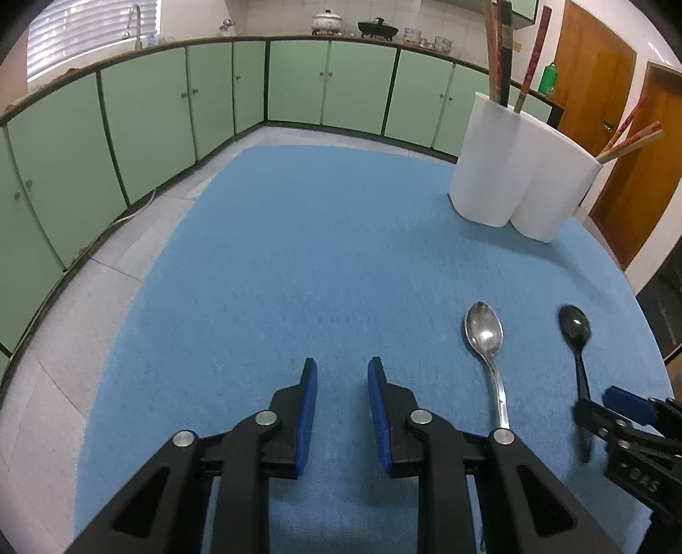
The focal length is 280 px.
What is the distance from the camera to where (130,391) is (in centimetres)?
11.2

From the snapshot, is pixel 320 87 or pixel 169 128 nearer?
pixel 169 128

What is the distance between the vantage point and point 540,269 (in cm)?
22.7

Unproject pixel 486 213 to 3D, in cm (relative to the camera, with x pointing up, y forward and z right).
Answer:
(6.6, 24.5, 14.6)

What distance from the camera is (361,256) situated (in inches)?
8.01

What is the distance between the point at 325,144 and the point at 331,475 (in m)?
1.879

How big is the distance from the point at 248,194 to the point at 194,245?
81 millimetres

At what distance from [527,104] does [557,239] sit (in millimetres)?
1768

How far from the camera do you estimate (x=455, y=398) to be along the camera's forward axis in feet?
0.443

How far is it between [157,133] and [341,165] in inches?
48.28

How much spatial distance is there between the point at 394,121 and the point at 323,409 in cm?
199.6

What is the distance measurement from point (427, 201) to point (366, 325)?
172 mm

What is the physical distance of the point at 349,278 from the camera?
0.615ft

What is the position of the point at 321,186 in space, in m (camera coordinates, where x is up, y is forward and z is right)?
(0.091, 0.266, -0.019)

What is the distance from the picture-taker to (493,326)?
6.12 inches

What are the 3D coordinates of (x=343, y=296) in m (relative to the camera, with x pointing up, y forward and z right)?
(-0.012, 0.176, 0.001)

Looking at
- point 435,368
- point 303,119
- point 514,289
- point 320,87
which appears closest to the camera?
point 435,368

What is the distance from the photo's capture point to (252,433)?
6.7 cm

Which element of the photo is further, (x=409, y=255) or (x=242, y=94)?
(x=242, y=94)

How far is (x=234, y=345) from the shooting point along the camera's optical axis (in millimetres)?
143

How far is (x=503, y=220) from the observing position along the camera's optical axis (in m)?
0.251

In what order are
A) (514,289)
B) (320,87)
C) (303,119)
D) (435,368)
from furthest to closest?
(303,119), (320,87), (514,289), (435,368)

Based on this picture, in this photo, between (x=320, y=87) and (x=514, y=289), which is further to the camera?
(x=320, y=87)
